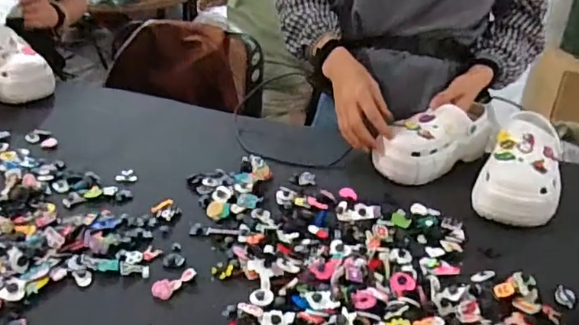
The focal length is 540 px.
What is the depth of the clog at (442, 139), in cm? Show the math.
Endpoints: (373, 167), (497, 120)
Actual size ≈ 22.4 cm
Apparent size = √((497 - 373)² + (167 - 120)²) = 133 px
Depth = focal length · actual size / apparent size = 540 · 22.4 / 133 = 90.9 cm
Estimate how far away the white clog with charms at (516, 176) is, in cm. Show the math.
Endpoints: (520, 110), (519, 226)
Actual size ≈ 18.1 cm
Apparent size = √((520 - 519)² + (226 - 110)²) = 116 px
Depth = focal length · actual size / apparent size = 540 · 18.1 / 116 = 84.3 cm
